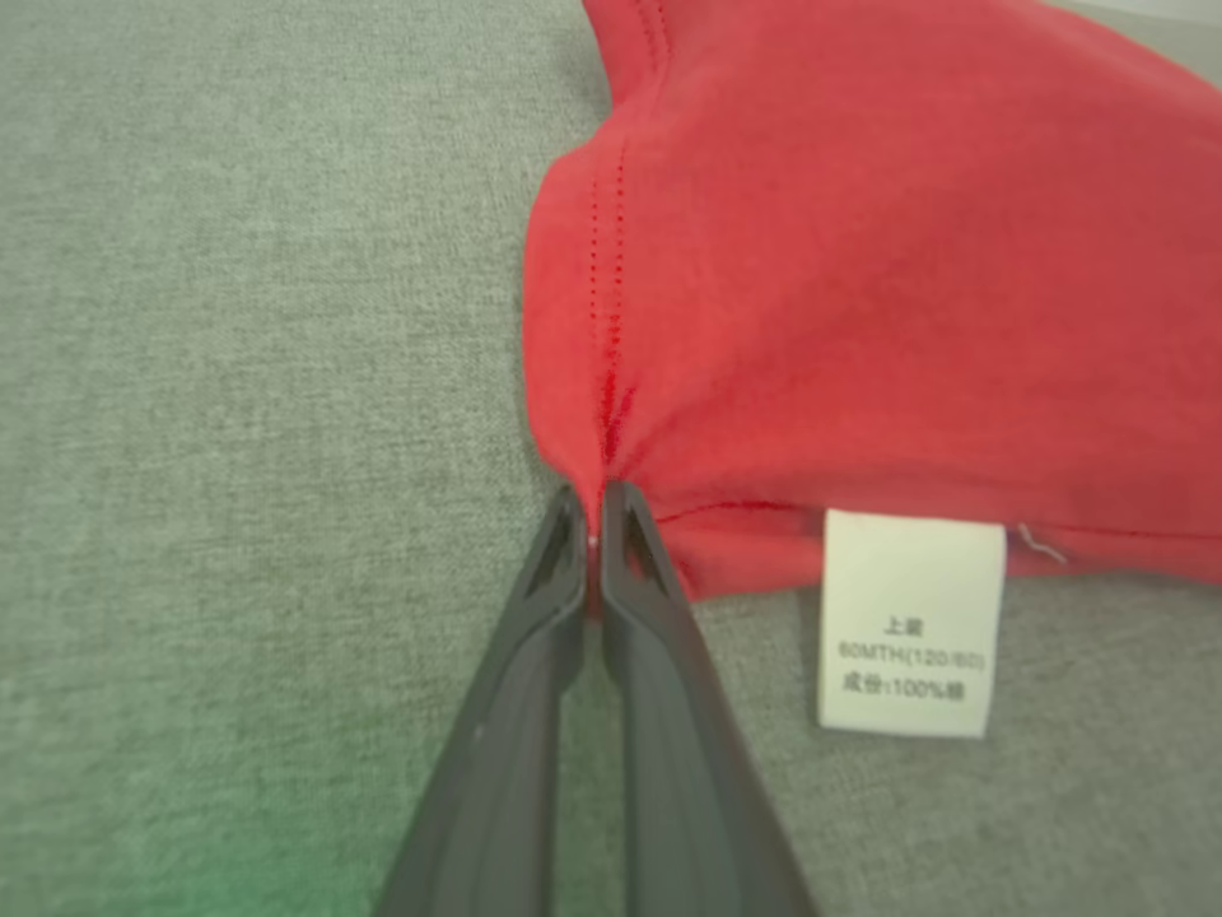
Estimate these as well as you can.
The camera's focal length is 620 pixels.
[request] More than 1 centimetre wide: is that true of the label?
[reply] yep
[request] what's the real distance the label at (910, 568) to the red cloth at (961, 278)
Measure in centimeters. A rough figure will do.
[reply] 5 centimetres or so.
[request] How far is the label from me, looking through this camera in centimeters? A rough figure will do.
[reply] Approximately 9 centimetres.
